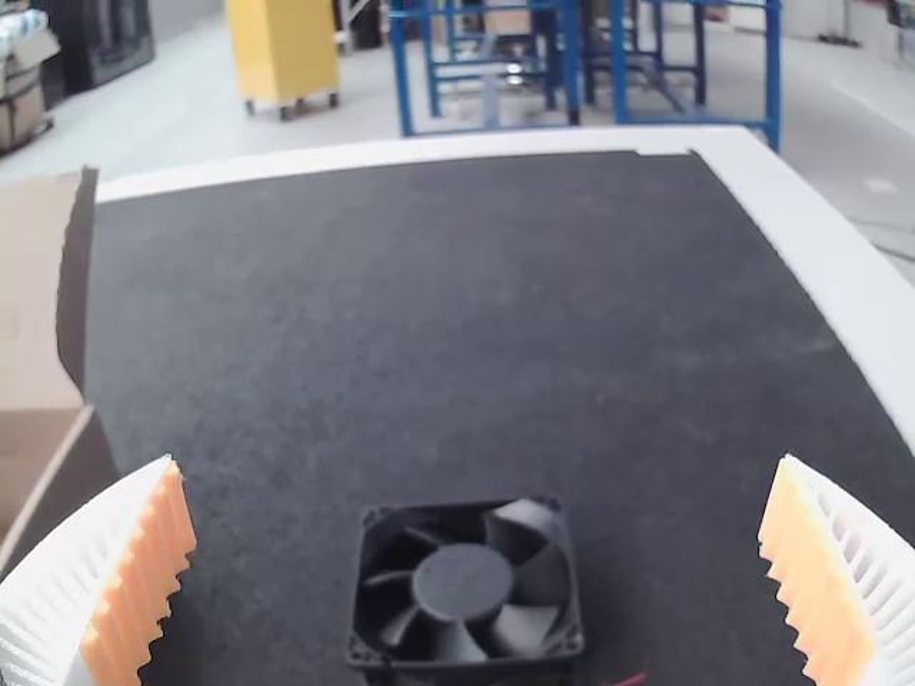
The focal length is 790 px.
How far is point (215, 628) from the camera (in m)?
0.334
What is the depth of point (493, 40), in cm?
402.4
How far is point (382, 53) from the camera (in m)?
5.550
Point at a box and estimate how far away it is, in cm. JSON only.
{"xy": [49, 360], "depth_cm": 34.5}
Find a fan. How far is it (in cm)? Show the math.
Position in the image: (465, 585)
Endpoints: (356, 594), (574, 579)
Span in the image = sqrt((574 - 356)**2 + (594 - 579)**2) = 219 px
True span ~ 9.1 cm
Depth = focal length * true span / span in the image = 790 * 9.1 / 219 = 32.8 cm
